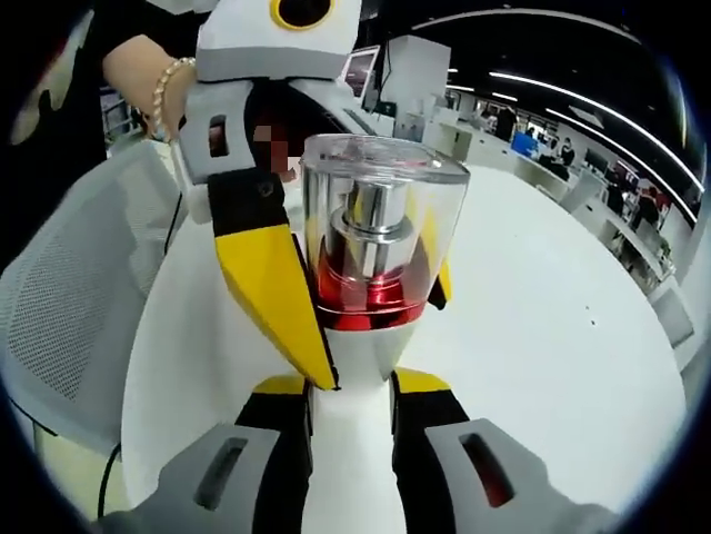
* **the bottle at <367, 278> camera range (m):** 0.065
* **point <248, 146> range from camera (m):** 0.067
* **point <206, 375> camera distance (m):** 0.154
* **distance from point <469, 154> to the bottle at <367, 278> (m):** 3.124
